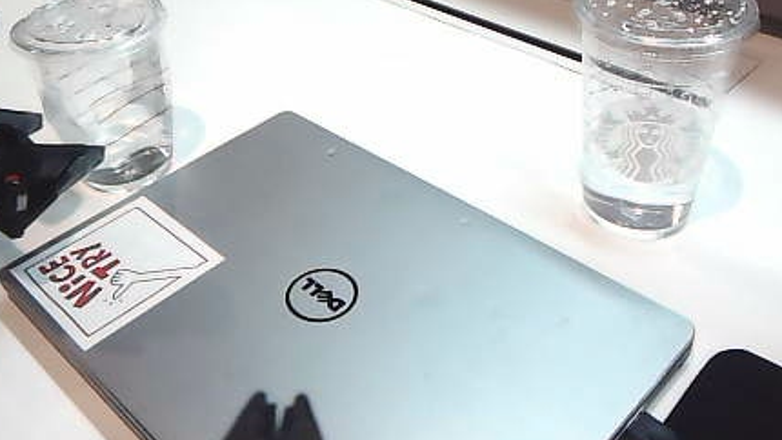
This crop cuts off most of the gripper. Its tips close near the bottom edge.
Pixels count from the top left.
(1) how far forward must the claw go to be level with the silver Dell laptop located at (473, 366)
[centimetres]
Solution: 22.0 cm.
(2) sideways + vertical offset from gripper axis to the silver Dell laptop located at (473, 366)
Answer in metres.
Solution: 0.060 m right; 0.240 m down.
